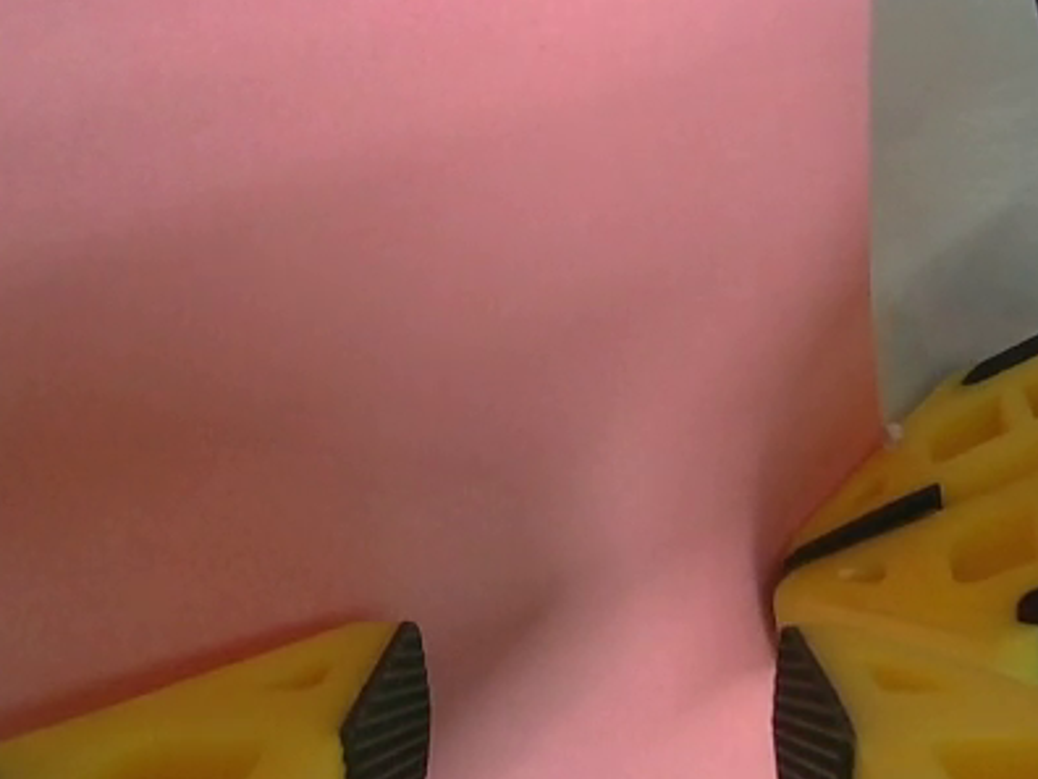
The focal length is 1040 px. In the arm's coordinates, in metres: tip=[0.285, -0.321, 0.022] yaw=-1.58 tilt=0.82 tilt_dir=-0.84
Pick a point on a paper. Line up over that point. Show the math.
Paper: pixel (328, 129)
Where the gripper would land: (528, 642)
Offset right in the image ≈ -0.023 m
Offset up in the image ≈ 0.048 m
Image right, in the arm's axes = (cos(yaw), sin(yaw)) = (cos(-1.58), sin(-1.58)) = (-0.009, -1.000)
Image up, in the arm's axes = (-sin(yaw), cos(yaw)) = (1.000, -0.009)
Move = offset right * image right + offset up * image up = -0.023 * (-0.009, -1.000) + 0.048 * (1.000, -0.009) = (0.048, 0.023) m
Goal = tip + move = (0.285, -0.321) + (0.048, 0.023) = (0.333, -0.298) m
Length of the move = sqrt(0.048^2 + 0.023^2) = 0.053 m
Lined up before moving (within 0.02 m)? 0.053 >= 0.02, so no
